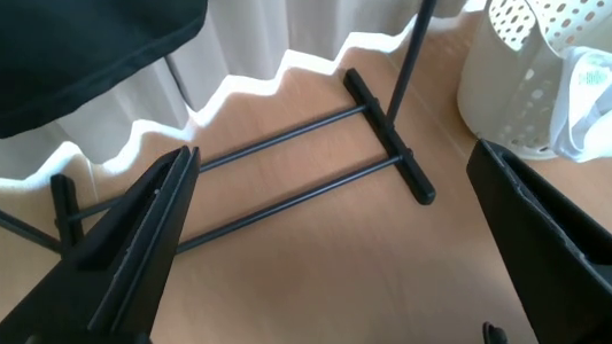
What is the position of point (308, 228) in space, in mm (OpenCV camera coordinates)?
(4, 124, 831)

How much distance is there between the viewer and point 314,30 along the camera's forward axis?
93.2 centimetres

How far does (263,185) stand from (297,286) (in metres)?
0.245

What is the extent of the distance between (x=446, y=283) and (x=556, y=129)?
1.179ft

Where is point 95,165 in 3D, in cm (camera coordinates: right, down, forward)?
(-50.9, -1.6, 90.9)

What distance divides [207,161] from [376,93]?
47.4 centimetres

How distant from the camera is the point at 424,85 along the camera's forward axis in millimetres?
1028

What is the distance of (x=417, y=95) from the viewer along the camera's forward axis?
3.311 feet

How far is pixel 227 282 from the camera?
2.552 feet

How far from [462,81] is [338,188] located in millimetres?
404

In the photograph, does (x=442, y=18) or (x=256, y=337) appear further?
(x=442, y=18)

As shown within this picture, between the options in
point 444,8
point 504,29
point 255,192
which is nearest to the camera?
point 504,29

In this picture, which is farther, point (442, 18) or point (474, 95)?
point (442, 18)

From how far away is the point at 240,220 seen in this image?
82.5 cm

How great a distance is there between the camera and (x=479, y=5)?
1142mm

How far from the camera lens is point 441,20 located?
115.2cm

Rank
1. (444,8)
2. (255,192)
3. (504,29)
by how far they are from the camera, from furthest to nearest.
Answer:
(444,8) > (255,192) > (504,29)

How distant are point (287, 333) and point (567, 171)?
74.5cm

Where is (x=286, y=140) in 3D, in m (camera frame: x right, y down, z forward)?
(-0.050, -0.079, 0.939)

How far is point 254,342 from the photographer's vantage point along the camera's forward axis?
723mm

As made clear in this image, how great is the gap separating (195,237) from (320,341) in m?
0.334

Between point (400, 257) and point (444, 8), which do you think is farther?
point (444, 8)

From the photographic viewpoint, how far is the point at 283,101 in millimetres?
1003
